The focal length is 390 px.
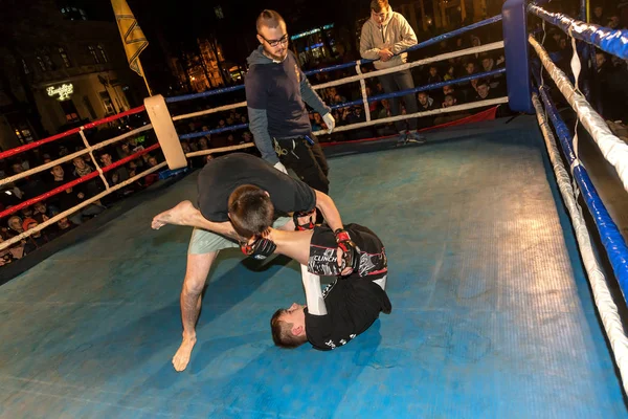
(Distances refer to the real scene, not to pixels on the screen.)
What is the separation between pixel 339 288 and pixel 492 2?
1561 centimetres

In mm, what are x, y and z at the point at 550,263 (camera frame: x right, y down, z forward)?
(1292, 295, 2125)

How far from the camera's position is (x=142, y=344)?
8.20 ft

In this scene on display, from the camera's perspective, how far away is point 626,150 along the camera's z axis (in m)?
0.99

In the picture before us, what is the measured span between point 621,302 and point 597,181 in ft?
4.25

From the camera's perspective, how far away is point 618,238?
49.8 inches

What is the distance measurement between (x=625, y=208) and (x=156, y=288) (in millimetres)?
3262

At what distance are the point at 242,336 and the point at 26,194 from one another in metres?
5.83

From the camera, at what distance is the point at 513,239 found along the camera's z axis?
242 centimetres

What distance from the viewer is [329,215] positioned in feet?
6.72

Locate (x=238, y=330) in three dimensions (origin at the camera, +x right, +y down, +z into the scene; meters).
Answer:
(-0.46, 0.73, 2.36)

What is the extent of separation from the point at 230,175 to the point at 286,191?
0.96 feet

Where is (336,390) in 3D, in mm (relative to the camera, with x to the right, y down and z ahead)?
(102, 819, 1760)

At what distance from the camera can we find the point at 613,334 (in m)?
1.22

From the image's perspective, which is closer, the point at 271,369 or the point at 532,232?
the point at 271,369

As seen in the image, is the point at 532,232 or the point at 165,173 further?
the point at 165,173

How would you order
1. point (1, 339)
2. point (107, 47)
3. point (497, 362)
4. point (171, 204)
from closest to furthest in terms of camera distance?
point (497, 362) → point (1, 339) → point (171, 204) → point (107, 47)

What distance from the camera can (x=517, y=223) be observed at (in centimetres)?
257

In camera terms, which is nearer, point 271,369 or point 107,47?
point 271,369

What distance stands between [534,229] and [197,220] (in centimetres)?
206

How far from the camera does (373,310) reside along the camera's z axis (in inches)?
78.7

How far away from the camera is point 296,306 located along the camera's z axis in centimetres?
208

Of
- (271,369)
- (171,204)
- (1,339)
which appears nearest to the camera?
(271,369)
